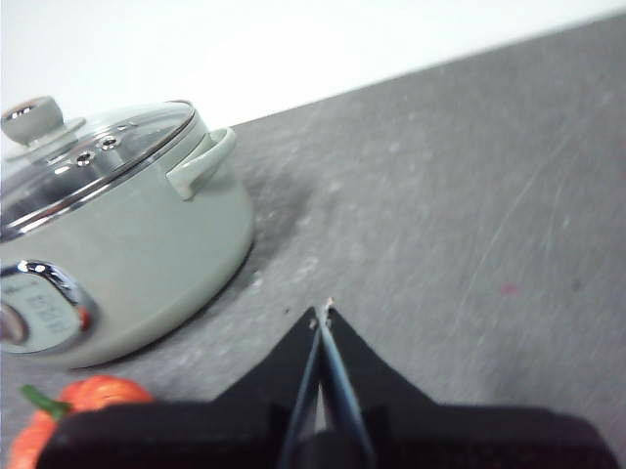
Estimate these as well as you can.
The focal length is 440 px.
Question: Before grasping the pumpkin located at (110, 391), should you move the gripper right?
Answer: no

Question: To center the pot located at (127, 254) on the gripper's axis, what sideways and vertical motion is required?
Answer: 13.4 centimetres to the left, 5.3 centimetres down

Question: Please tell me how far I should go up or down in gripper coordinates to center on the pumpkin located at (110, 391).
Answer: 10.9 centimetres down

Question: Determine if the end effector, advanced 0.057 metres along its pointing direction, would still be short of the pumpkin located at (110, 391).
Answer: yes

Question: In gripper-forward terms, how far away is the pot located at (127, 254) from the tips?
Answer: 16.7 centimetres

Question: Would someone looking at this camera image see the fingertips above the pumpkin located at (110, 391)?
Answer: yes

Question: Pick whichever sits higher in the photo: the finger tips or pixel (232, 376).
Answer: the finger tips

